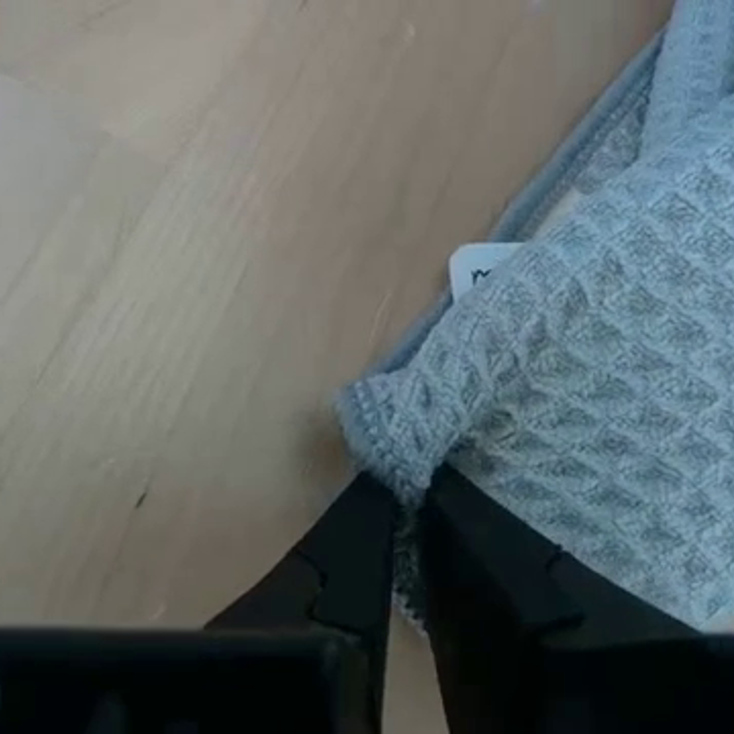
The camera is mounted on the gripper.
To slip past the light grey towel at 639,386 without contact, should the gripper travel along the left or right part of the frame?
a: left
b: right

a

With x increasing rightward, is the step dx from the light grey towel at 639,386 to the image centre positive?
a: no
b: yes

a

